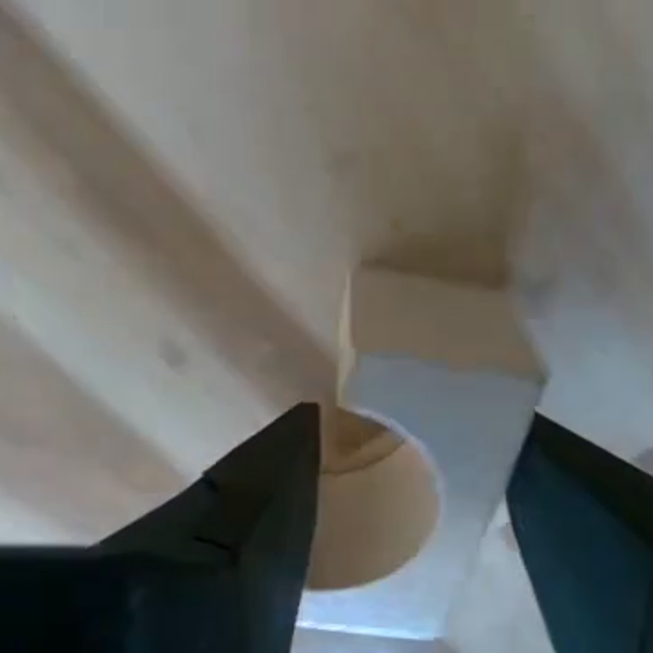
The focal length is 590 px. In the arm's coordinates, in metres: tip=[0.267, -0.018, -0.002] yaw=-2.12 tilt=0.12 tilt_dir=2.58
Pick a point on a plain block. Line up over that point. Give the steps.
Plain block: pixel (428, 370)
Where the gripper would land: (419, 434)
Error right in the picture ~ -0.002 m
Error up in the picture ~ 0.026 m
Picture right, in the arm's axes = (cos(yaw), sin(yaw)) = (cos(-2.12), sin(-2.12)) = (-0.522, -0.853)
Picture up, in the arm's axes = (-sin(yaw), cos(yaw)) = (0.853, -0.522)
Move = error right * picture right + error up * picture up = -0.002 * (-0.522, -0.853) + 0.026 * (0.853, -0.522) = (0.023, -0.012) m
Target = tip + move = (0.267, -0.018) + (0.023, -0.012) = (0.290, -0.030) m
Length of the move = sqrt(0.023**2 + (-0.012)**2) = 0.026 m
Lined up before moving (within 0.02 m)? 0.026 >= 0.02, so no
